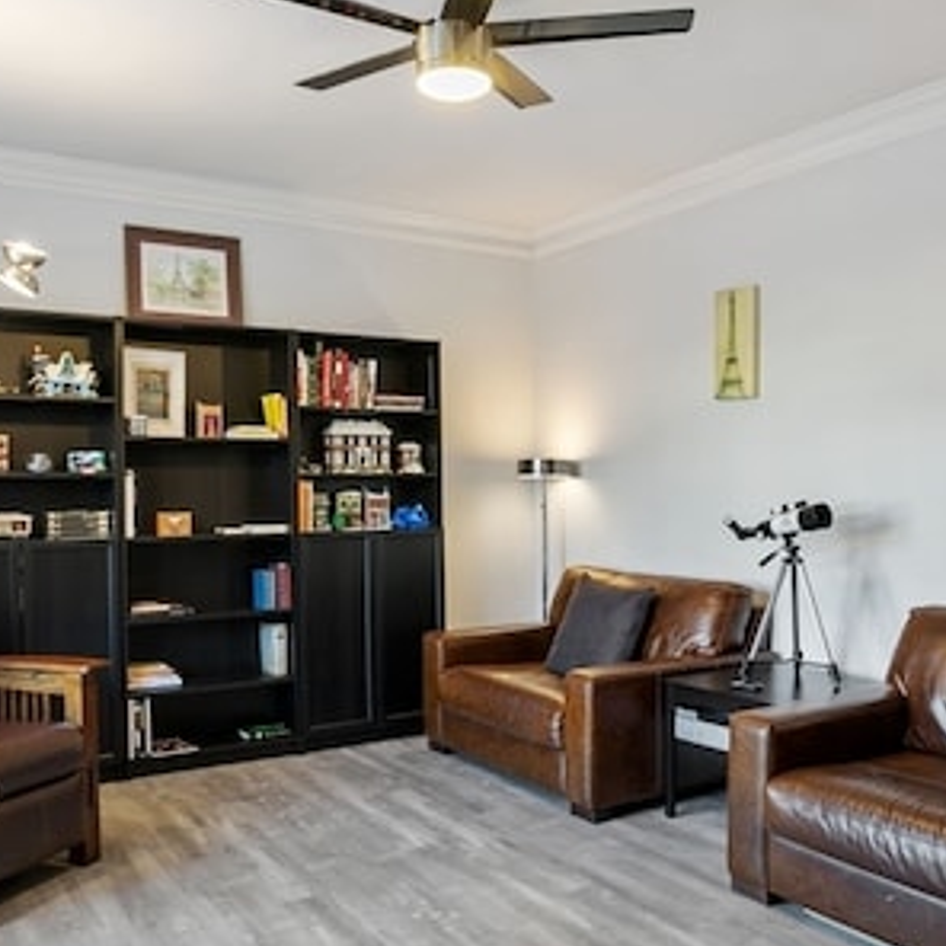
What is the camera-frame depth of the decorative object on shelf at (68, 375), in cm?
435.2
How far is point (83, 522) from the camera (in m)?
4.330
